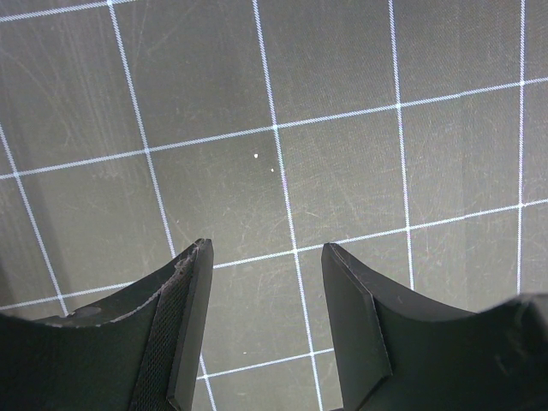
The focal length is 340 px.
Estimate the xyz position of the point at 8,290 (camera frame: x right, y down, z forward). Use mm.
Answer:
(-227, 71, 283)

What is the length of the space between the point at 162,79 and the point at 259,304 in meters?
0.207

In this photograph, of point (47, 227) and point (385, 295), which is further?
point (47, 227)

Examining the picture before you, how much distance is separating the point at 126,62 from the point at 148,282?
0.710 feet

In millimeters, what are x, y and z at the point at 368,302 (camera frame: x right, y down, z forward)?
(23, 23, 83)

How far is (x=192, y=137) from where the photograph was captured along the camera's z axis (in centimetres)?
26.9

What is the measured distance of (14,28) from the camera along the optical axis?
240 millimetres

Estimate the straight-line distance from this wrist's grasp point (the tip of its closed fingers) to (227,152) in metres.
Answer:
0.144

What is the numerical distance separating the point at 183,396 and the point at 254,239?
19.4cm

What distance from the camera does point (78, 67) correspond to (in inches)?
9.83

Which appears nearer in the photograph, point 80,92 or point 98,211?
point 80,92

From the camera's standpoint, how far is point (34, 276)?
0.283 meters

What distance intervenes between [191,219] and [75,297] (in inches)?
4.87

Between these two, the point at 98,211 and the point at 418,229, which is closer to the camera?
the point at 98,211

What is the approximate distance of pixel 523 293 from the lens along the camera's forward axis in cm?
33.0

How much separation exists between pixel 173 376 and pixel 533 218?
1.152 feet

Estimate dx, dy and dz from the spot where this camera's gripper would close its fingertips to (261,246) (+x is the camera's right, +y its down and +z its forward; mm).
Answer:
(-8, 16, 146)

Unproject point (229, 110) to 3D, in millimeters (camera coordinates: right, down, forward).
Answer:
(-36, -77, 266)

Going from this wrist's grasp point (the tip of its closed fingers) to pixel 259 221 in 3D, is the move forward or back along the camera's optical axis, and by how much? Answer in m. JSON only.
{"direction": "forward", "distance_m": 0.140}

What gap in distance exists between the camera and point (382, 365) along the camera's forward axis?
0.238ft

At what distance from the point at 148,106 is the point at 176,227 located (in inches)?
3.91

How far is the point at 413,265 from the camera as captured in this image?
0.312 meters

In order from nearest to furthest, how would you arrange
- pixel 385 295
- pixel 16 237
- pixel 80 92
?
1. pixel 385 295
2. pixel 80 92
3. pixel 16 237

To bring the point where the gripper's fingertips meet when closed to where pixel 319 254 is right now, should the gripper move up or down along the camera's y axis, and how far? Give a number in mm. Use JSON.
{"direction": "down", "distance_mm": 24}

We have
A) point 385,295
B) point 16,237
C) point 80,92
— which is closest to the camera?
point 385,295

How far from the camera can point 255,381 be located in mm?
326

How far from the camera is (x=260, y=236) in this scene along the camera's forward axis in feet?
0.960
